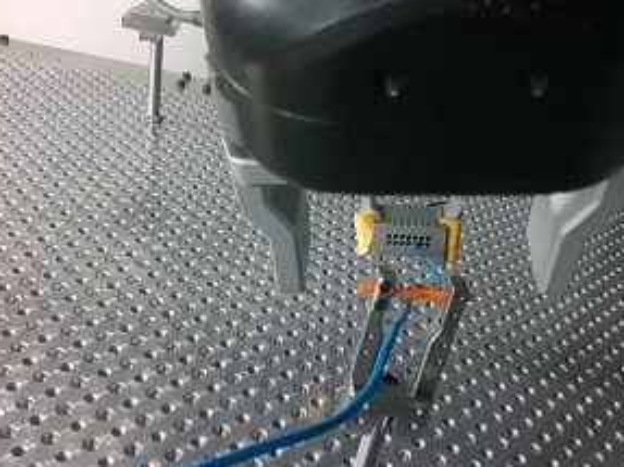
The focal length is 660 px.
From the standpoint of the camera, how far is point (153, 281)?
1.511 ft

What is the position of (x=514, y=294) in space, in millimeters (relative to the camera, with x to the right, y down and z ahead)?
(164, 49, 523)

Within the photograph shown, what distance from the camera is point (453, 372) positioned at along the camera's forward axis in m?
0.433

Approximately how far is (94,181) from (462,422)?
359 mm

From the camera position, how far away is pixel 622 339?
493 millimetres

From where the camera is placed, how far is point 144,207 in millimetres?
546

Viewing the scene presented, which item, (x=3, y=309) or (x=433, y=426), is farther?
(x=3, y=309)

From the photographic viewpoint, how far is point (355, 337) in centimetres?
44.4

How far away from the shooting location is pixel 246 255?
507 millimetres

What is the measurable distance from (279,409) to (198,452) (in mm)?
53

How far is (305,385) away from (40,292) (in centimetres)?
17.8

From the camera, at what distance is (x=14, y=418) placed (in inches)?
13.56

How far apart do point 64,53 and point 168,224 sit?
0.398 metres

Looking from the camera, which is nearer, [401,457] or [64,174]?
[401,457]

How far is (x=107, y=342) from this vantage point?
402 millimetres

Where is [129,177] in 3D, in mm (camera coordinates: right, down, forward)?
(-155, -48, 582)

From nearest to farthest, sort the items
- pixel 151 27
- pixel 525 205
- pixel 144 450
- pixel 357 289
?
1. pixel 144 450
2. pixel 357 289
3. pixel 151 27
4. pixel 525 205
